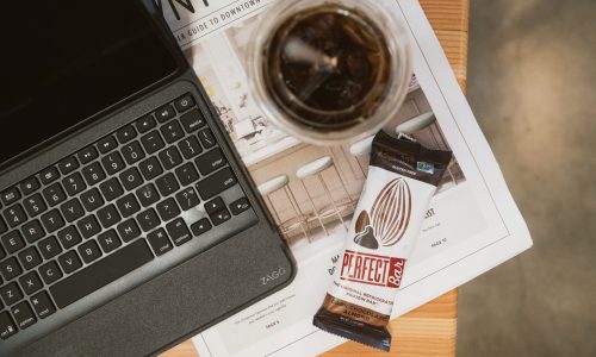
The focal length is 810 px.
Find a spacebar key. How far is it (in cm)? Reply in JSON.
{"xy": [101, 273], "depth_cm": 60.4}
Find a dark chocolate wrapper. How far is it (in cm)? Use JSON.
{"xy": [382, 240], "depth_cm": 61.6}
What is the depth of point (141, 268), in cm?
60.5
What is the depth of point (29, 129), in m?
0.591
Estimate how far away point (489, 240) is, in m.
0.631
